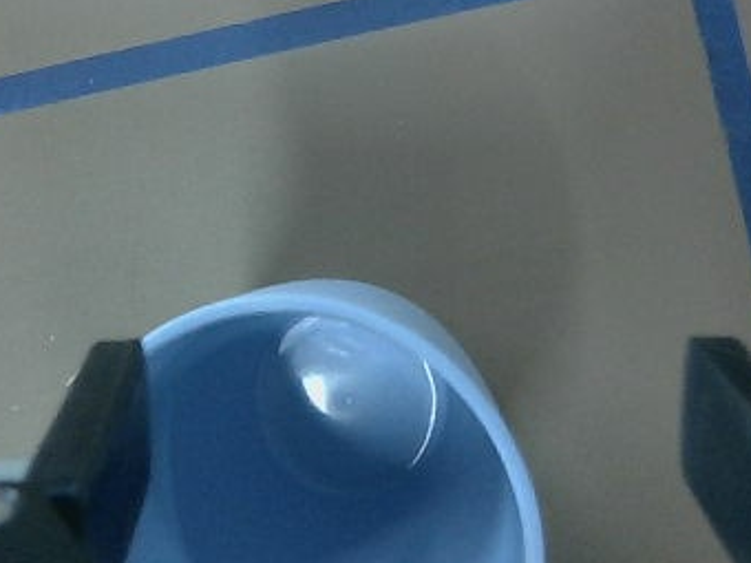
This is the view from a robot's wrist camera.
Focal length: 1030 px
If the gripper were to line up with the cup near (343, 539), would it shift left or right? left
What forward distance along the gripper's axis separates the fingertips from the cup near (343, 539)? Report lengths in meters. 0.068
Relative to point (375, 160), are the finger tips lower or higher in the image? lower
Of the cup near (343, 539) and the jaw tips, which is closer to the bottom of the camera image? the cup near (343, 539)
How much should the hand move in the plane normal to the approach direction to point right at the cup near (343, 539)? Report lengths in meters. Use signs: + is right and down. [-0.012, 0.071]
